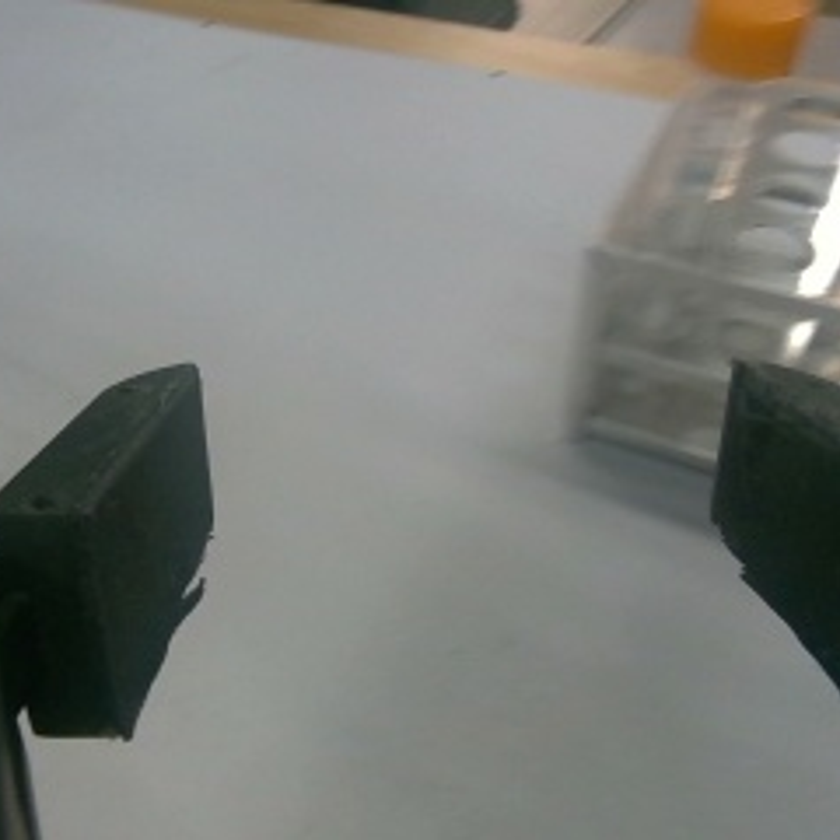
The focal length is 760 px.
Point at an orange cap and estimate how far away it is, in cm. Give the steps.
Position in the image: (747, 43)
Opposite edges: (691, 40), (799, 40)
Size in pixels = 799 - 691 = 108 px
Physical size ≈ 1.9 cm
Depth = focal length × physical size / size in pixels = 760 × 1.9 / 108 = 13.4 cm
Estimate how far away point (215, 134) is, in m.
0.381
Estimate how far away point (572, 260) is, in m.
0.297
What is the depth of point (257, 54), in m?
0.443
